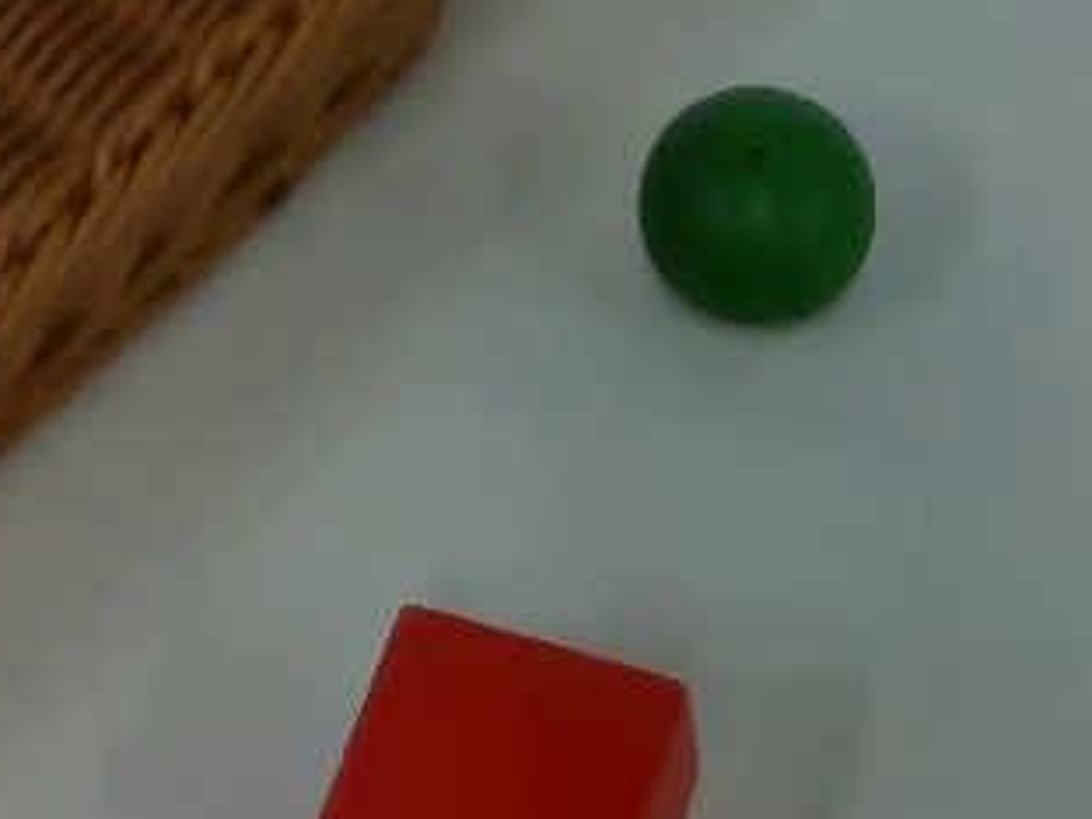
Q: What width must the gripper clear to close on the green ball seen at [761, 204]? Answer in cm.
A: 4cm
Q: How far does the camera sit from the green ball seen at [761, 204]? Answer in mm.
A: 385mm
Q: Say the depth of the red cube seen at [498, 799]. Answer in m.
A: 0.34m
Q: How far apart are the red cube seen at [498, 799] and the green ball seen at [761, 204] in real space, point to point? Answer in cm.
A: 12cm
